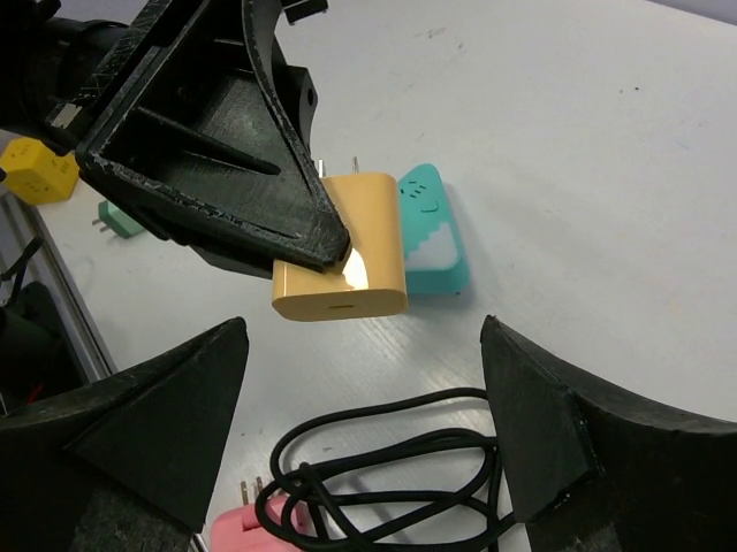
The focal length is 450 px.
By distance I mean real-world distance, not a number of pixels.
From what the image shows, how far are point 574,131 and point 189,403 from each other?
0.450 m

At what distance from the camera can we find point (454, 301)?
0.381m

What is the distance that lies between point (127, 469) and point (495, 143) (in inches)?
17.65

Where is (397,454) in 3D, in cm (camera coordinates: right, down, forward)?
(1.4, 12.8, 31.9)

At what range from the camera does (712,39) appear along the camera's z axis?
0.468m

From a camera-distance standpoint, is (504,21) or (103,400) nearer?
(103,400)

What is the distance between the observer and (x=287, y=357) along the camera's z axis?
38.8 cm

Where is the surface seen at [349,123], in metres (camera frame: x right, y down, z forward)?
(-0.033, -0.174, 0.525)

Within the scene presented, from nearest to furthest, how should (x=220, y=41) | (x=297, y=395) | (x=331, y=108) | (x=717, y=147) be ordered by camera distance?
(x=220, y=41) → (x=297, y=395) → (x=717, y=147) → (x=331, y=108)

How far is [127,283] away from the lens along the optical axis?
0.473 m

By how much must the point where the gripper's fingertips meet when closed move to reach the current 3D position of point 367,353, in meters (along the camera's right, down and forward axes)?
(-0.003, 0.048, 0.225)

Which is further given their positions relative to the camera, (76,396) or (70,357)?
(70,357)

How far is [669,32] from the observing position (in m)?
0.488

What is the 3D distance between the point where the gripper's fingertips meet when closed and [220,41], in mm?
115

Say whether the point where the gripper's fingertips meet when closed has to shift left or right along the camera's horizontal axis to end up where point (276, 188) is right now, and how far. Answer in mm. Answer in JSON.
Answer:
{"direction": "left", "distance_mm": 27}

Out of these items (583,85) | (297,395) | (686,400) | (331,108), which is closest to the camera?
(686,400)

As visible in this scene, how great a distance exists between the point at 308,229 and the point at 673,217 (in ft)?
1.187

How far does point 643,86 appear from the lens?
1.498 ft

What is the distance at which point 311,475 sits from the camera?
0.288 metres

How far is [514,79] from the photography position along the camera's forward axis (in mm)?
503

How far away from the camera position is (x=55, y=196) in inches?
22.07

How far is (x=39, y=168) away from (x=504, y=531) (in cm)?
61.4

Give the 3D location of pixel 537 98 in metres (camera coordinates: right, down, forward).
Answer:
(0.170, -0.188, 0.481)

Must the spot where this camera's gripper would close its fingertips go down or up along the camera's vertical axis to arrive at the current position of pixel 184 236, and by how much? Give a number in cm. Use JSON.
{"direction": "up", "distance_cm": 3.2}

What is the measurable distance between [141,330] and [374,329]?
234mm

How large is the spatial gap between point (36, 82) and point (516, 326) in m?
0.327

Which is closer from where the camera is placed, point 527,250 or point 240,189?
point 240,189
